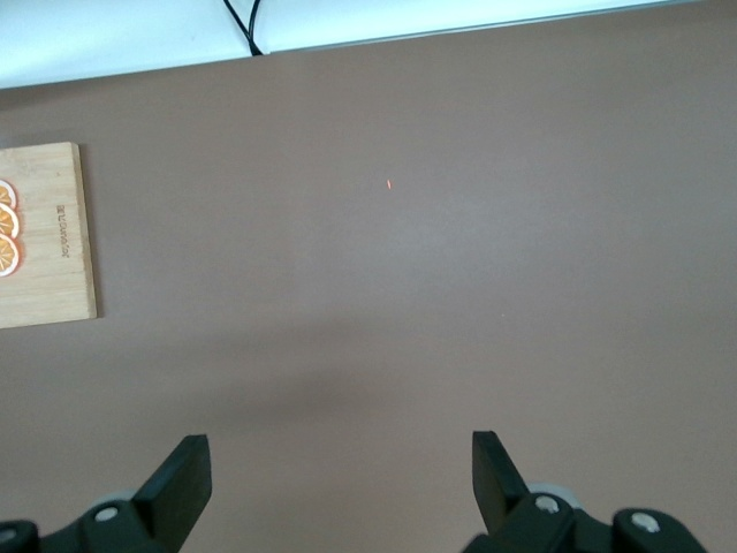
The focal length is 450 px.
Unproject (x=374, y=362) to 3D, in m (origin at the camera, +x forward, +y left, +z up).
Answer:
(0.592, -0.005, -0.111)

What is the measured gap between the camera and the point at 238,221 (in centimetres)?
59.4

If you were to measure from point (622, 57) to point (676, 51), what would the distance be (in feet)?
0.230

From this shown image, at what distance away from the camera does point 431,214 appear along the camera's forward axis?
1.931 ft

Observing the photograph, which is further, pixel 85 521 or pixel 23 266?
pixel 23 266

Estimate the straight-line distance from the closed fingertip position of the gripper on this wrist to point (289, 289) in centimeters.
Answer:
44.3

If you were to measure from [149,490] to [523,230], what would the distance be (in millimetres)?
550

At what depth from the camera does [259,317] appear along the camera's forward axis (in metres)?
0.595

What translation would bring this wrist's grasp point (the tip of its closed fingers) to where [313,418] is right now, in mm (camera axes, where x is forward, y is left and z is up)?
(431, 66, -128)

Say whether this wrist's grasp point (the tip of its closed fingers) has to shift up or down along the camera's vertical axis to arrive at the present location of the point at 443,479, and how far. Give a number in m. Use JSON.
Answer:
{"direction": "down", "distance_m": 0.209}

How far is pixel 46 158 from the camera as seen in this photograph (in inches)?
22.97

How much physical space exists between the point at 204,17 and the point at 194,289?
0.364 meters

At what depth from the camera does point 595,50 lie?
1.908 feet

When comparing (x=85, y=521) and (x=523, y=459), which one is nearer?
(x=85, y=521)

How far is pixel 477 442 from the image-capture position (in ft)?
0.457

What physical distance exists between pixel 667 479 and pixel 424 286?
1.349 ft

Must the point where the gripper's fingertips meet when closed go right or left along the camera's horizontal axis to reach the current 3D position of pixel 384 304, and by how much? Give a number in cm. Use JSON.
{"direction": "right", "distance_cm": 2.7}

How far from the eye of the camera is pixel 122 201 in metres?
0.597

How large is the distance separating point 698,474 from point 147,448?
2.412 feet

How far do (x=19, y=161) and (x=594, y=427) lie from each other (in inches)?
33.01

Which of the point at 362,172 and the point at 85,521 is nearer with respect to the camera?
the point at 85,521

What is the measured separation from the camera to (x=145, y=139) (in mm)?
596

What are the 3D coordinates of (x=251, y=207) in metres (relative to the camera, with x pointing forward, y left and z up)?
(0.594, 0.160, 0.094)

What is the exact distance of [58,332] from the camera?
0.601 meters

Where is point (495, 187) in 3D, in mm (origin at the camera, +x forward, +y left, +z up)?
(586, -164, 120)
